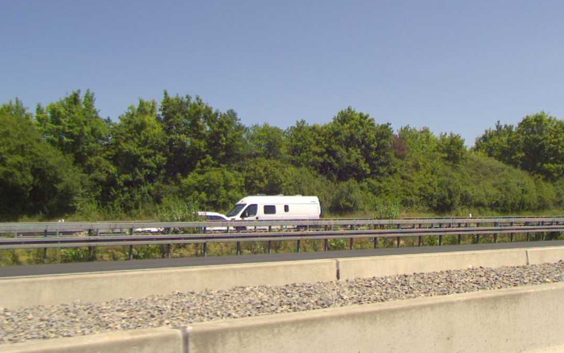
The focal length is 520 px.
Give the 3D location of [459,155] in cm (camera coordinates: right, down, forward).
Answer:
(2291, -258, 6625)

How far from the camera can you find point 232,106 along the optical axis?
55.6m

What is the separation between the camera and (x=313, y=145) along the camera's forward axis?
188 feet

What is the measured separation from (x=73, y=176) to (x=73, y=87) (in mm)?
9449

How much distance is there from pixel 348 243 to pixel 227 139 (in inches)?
1332

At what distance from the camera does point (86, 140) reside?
4863cm

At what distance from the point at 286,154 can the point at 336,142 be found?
19.9 ft

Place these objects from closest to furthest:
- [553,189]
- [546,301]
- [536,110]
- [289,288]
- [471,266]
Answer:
[546,301] → [289,288] → [471,266] → [553,189] → [536,110]

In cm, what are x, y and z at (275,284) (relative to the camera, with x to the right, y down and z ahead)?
(-6, 105, 519)

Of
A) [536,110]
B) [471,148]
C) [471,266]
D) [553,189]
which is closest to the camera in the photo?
[471,266]

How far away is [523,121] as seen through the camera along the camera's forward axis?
240 feet

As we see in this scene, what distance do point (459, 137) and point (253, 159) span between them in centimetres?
2798

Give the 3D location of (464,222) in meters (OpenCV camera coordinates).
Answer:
(10.37, 2.51, 29.16)

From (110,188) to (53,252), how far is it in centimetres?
3133

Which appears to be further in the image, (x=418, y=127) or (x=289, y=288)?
(x=418, y=127)

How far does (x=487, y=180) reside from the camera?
62839mm

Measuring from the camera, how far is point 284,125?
190 ft

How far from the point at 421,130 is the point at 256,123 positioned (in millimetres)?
23697

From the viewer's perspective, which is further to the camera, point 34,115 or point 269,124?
point 269,124

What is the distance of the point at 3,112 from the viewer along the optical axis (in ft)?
150

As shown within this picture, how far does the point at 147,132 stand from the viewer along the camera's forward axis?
49099 mm

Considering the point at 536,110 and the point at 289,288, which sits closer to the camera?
the point at 289,288

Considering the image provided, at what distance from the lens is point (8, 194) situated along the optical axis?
45.1 m
